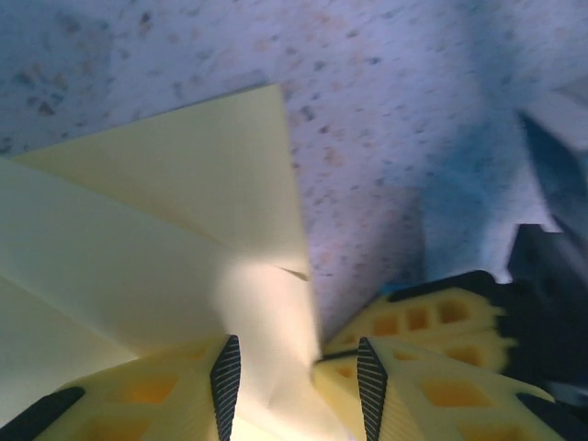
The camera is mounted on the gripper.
The estimated depth of the spot at x=491, y=107 from the camera is 149 millimetres.
The estimated depth of the spot at x=445, y=186 from the camera is 148 millimetres.
The estimated depth of the spot at x=280, y=271 from the camera is 111 millimetres.
The estimated depth of the spot at x=425, y=16 from the camera is 112 millimetres.
The estimated depth of the spot at x=419, y=36 from the camera is 113 millimetres.
The estimated depth of the spot at x=526, y=321 from the camera is 107 millimetres.
The estimated depth of the spot at x=322, y=25 from the camera is 93 millimetres.
